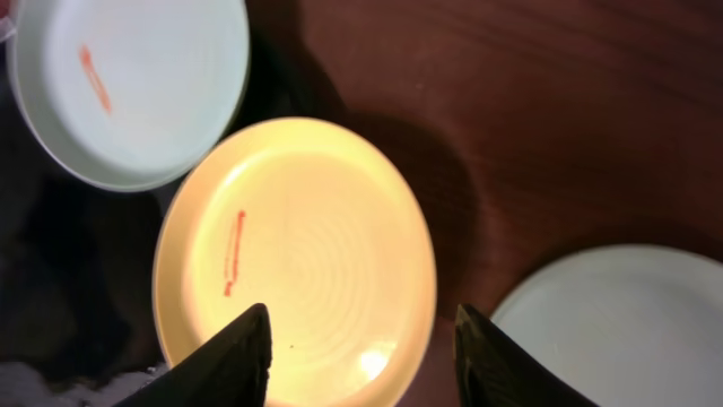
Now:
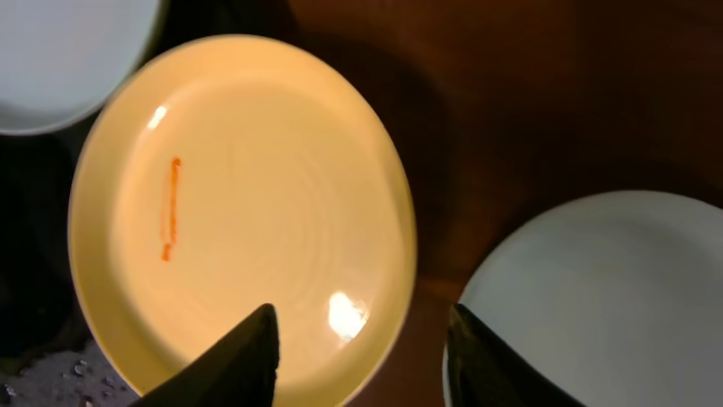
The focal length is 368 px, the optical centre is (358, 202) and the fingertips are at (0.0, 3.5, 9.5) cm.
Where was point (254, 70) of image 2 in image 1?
[308, 143]
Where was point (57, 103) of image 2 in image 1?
[153, 165]
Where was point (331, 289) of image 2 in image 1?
[361, 325]
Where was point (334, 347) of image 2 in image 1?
[365, 379]
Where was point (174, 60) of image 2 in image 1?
[247, 135]
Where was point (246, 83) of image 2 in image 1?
[301, 152]
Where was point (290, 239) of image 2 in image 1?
[330, 281]
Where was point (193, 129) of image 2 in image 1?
[257, 187]
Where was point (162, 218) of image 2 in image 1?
[226, 259]
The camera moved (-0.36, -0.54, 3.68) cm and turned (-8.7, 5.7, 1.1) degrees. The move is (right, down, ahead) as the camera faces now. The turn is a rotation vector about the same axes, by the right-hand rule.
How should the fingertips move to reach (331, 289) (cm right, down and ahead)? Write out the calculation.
Same point in image 1: (361, 325)
Lens distortion: small
Corrected for the turn = (361, 325) rotated by (8.7, -5.7, -1.1) degrees = (327, 266)
Shift in y = 266 - 289 = -23 px
Pixels from centre = 266 - 202 = 64 px
Depth = (focal length * move down - pixels from centre * move ahead) / shift = (368 * (-0.54) - 64 * 3.68) / (-23) = (-198.72 - 235.52) / (-23) = -434.24 / (-23) = 18.9 cm
Right of the camera = (x - centre x) * depth / focal length = (331 - 358) * 18.9 / 368 = -1.4 cm
Down from the camera = (y - centre y) * depth / focal length = (289 - 202) * 18.9 / 368 = 4.5 cm
Offset = (right, down, depth) - fingertips = (-1.4, 4.5, 18.9) - (0.0, 3.5, 9.5) = (-1.4, 1.0, 9.4) cm
Between the fingers? no
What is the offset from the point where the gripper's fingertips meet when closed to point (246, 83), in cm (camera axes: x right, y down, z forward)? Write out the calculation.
Same point in image 1: (301, 152)
Lens distortion: small
Corrected for the turn = (301, 152) rotated by (8.7, -5.7, -1.1) degrees = (259, 93)
Shift in x = 259 - 246 = 13 px
Pixels from centre = 259 - 358 = -99 px
Depth = (focal length * move right - pixels from centre * move ahead) / shift = (368 * (-0.36) - (-99) * 3.68) / 13 = (-132.48 - (-364.32)) / 13 = 231.84 / 13 = 17.8 cm
Right of the camera = (x - centre x) * depth / focal length = (246 - 358) * 17.8 / 368 = -5.4 cm
Down from the camera = (y - centre y) * depth / focal length = (83 - 202) * 17.8 / 368 = -5.8 cm
Offset = (right, down, depth) - fingertips = (-5.4, -5.8, 17.8) - (0.0, 3.5, 9.5) = (-5.4, -9.3, 8.3) cm
Between the fingers? no
